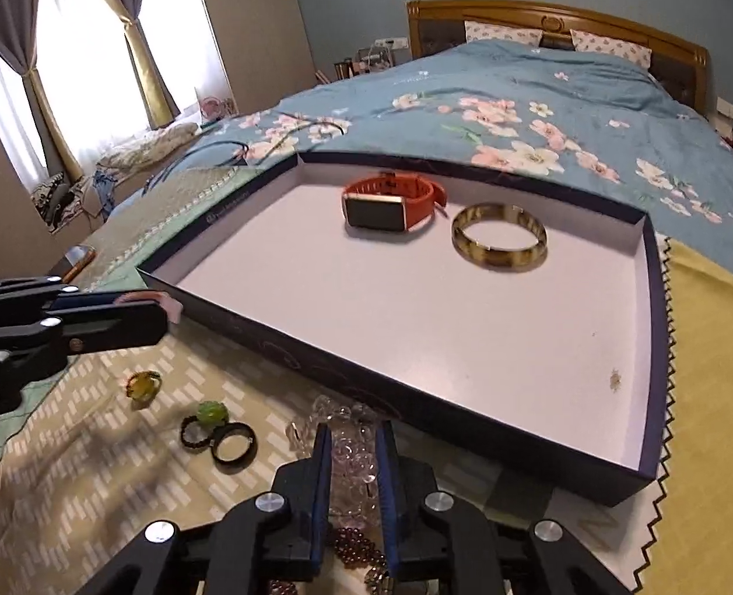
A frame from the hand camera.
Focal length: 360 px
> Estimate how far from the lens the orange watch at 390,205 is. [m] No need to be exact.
0.22
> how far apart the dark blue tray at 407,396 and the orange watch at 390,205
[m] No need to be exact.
0.14
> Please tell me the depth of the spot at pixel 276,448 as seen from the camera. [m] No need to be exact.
0.14
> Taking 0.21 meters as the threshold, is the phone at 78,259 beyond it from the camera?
yes
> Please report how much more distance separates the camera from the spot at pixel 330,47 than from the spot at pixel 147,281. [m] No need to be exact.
2.09
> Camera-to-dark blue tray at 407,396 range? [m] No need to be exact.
0.12
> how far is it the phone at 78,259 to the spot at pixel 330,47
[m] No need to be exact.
2.76
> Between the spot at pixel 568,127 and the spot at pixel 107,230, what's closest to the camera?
spot at pixel 107,230
